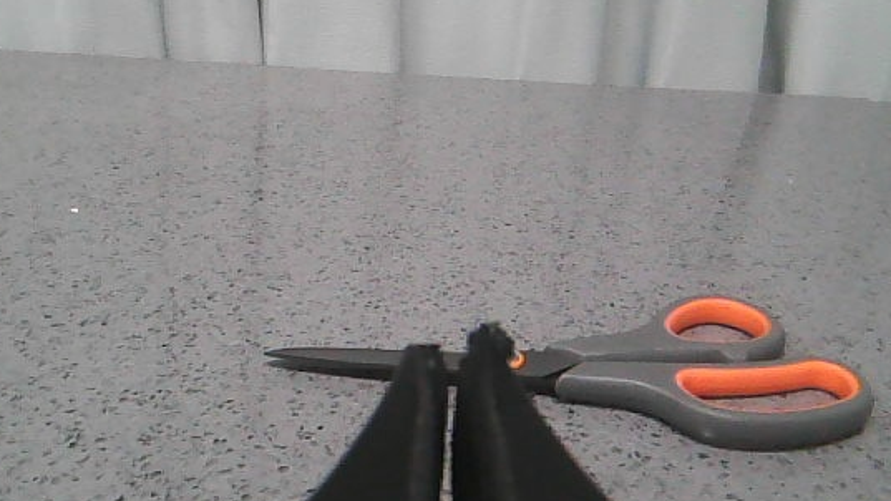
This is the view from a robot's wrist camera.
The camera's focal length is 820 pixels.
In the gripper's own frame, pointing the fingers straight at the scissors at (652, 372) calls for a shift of 0.07 m to the right and 0.09 m down.
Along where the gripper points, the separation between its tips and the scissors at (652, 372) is 0.14 m.
